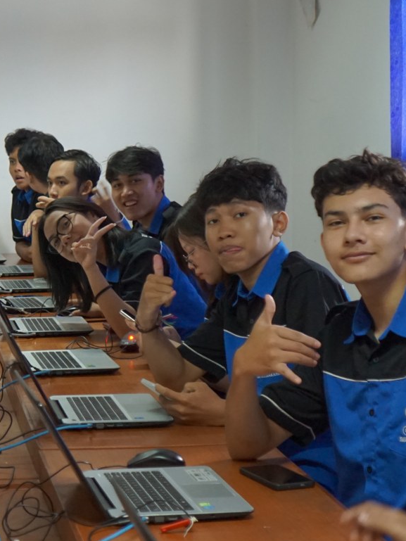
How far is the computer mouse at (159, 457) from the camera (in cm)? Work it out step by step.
Edge pixels: (127, 463), (185, 461)
Actual size ≈ 11.8 cm
Size in pixels = √((185 − 127)² + (463 − 461)²) = 58 px
Focal length ≈ 1500 px
Distance = focal length × actual size / size in pixels = 1500 × 11.8 / 58 = 305.2 cm
